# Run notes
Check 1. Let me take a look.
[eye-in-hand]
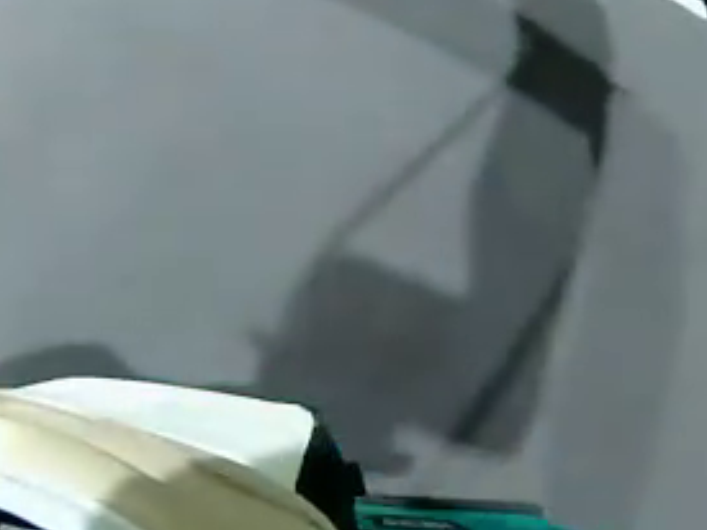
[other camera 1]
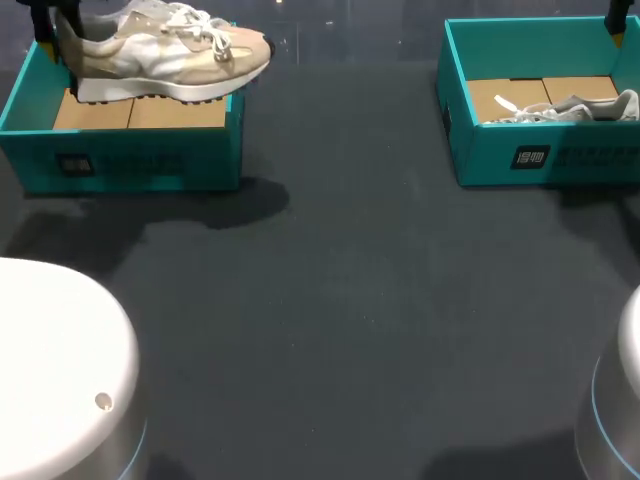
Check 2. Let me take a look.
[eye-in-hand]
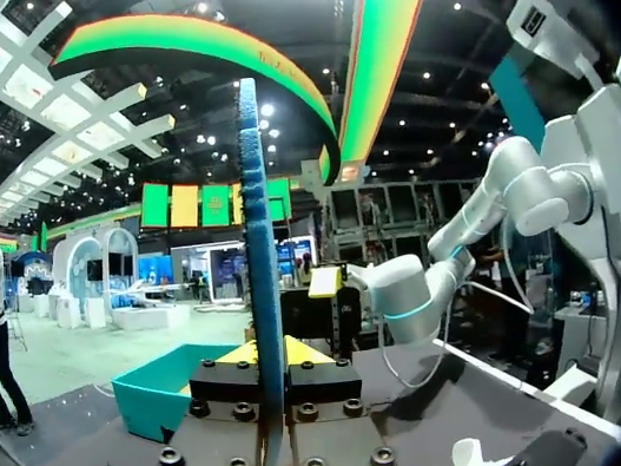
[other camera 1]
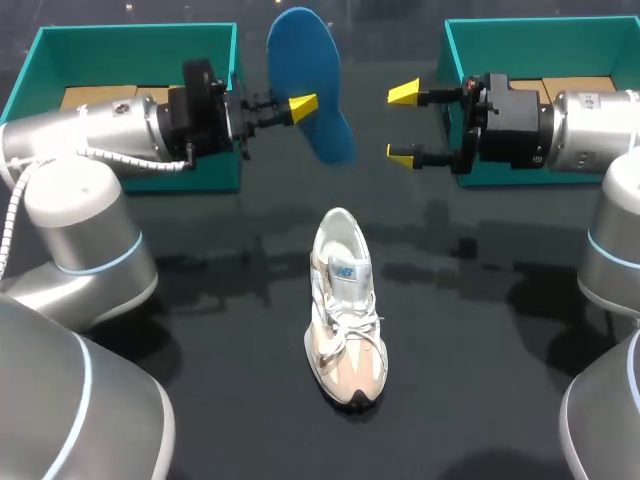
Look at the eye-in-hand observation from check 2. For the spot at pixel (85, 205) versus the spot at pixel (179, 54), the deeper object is the spot at pixel (85, 205).
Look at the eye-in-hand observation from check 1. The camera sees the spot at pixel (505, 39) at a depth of 498 millimeters.
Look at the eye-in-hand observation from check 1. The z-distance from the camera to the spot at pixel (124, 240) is 396 millimeters.
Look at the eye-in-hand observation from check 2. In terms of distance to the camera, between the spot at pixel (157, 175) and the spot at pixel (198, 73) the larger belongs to the spot at pixel (157, 175).
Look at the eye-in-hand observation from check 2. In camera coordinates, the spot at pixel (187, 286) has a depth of 6051 millimeters.
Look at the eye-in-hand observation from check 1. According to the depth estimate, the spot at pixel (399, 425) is 375 millimeters from the camera.
